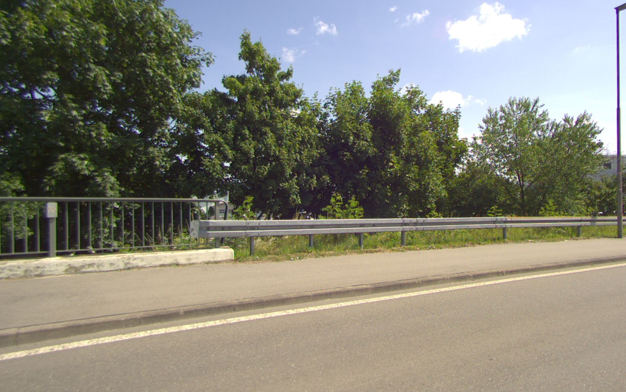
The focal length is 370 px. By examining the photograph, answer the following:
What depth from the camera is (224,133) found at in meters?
9.16

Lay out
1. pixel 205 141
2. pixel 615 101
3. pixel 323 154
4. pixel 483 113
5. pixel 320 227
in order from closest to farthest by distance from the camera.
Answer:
pixel 320 227 < pixel 205 141 < pixel 323 154 < pixel 615 101 < pixel 483 113

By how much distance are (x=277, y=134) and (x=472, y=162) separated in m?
12.4

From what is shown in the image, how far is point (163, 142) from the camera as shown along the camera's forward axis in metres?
12.0

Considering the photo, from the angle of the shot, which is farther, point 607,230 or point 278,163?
point 607,230

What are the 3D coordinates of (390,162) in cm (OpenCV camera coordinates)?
(245, -102, 1148)

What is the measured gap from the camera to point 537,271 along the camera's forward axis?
6.81 m

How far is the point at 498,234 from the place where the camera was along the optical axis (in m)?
11.0

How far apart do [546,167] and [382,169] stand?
30.2 feet

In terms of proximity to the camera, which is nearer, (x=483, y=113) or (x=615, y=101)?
(x=615, y=101)

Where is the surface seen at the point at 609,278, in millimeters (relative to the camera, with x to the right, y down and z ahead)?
(5350, 1423, 6379)

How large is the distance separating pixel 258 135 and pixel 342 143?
3075mm

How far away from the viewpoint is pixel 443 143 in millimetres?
17016

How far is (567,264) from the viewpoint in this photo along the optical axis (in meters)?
7.69

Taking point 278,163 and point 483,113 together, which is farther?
point 483,113

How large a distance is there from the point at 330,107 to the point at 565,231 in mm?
9266

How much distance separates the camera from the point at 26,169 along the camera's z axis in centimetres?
919

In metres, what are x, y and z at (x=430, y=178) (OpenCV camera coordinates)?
(3.76, -0.54, 11.60)

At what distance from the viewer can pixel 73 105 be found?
321 inches

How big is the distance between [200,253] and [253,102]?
13.4 feet

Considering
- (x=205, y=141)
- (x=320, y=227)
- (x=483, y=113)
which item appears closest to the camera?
(x=320, y=227)

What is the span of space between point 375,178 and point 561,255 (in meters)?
5.24

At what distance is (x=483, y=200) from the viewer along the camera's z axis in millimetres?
16270
